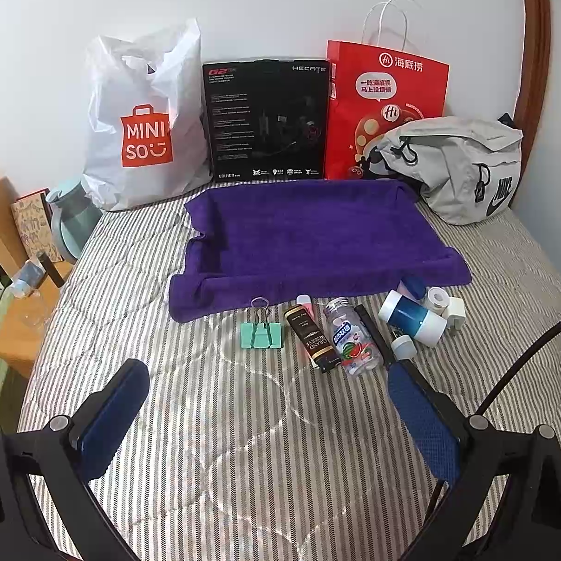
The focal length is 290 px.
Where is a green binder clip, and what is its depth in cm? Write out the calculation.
Pixel: (259, 333)
Endpoints: (244, 322), (278, 322)
Span in pixels = 278 − 244 = 34 px
Actual span ≈ 3.5 cm
Depth = focal length × actual span ÷ span in pixels = 290 × 3.5 ÷ 34 = 29.9 cm
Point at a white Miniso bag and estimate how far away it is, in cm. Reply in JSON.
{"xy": [146, 136], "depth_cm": 37.3}
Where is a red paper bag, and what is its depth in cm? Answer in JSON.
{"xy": [381, 88], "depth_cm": 37.2}
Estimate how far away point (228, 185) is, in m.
0.525
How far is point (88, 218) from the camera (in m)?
0.493
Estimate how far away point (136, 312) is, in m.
0.327
